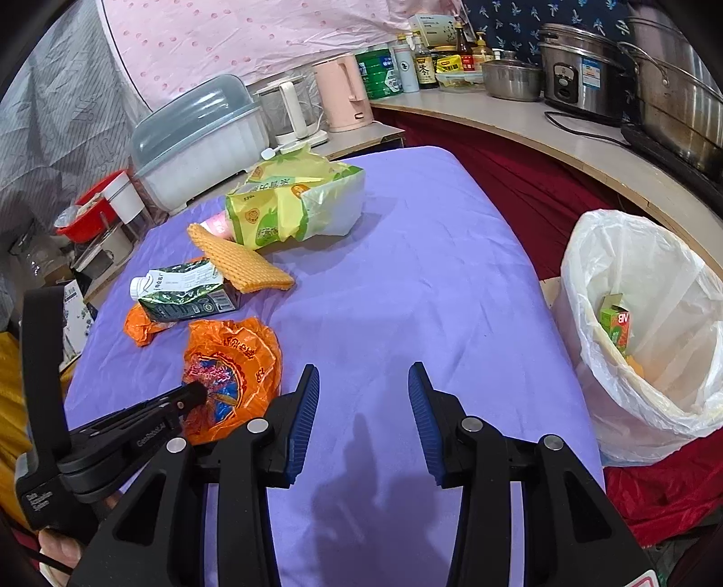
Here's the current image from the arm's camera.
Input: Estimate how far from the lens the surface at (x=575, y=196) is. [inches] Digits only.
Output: 13.6
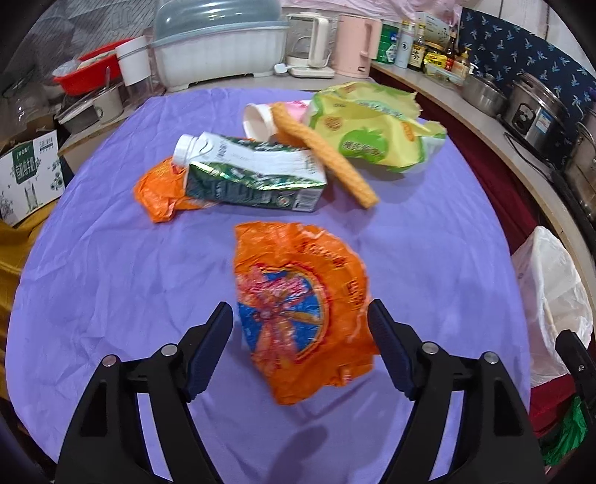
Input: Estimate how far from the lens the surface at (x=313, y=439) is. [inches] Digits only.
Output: 4.4
